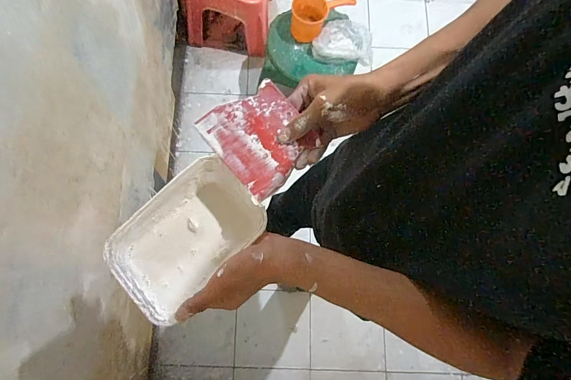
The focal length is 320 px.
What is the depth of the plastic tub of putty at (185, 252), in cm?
37.2
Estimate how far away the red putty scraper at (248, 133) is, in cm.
37.6
